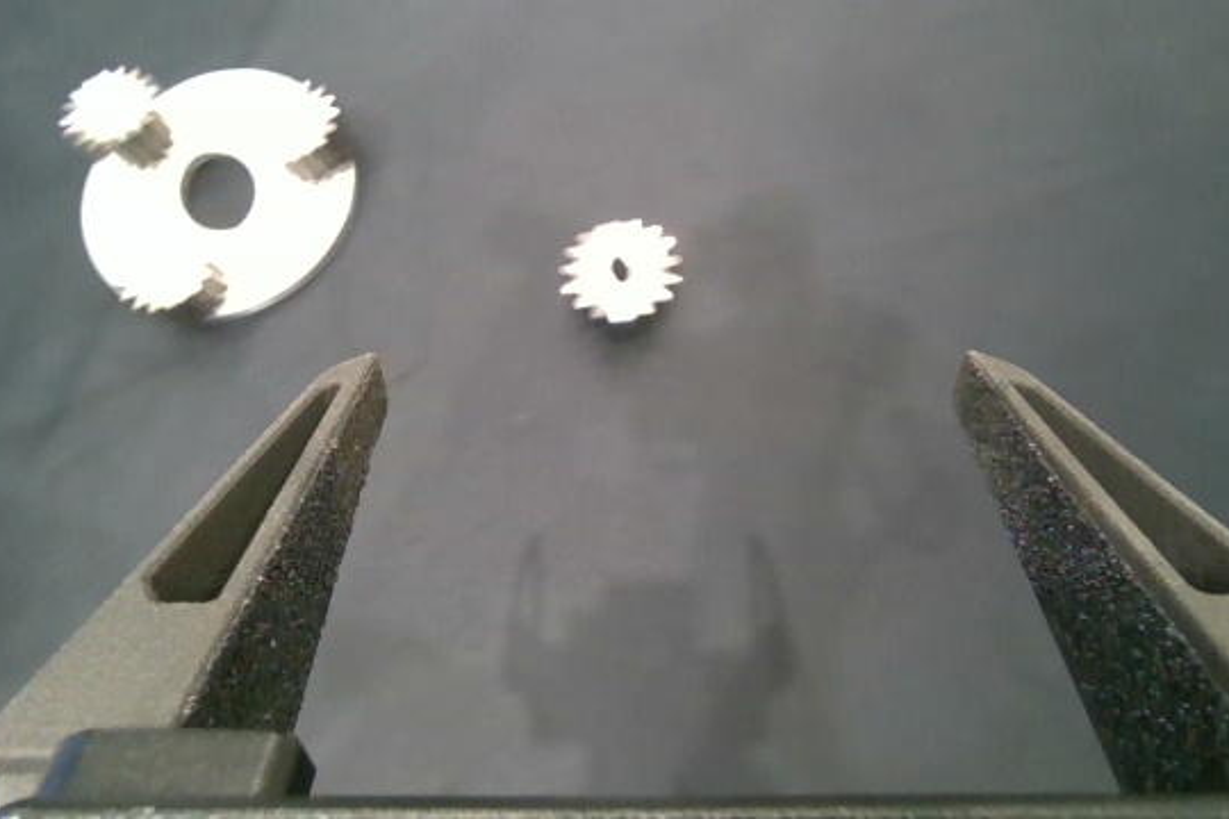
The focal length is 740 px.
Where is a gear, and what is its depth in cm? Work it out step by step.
Pixel: (620, 269)
Edge pixels: (563, 271), (670, 271)
Size in the image = 670 - 563 = 107 px
Physical size ≈ 5.1 cm
Depth = focal length · physical size / size in the image = 740 · 5.1 / 107 = 35.3 cm
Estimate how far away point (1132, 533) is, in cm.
8.4
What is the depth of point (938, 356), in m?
0.365
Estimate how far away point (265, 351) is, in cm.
37.9
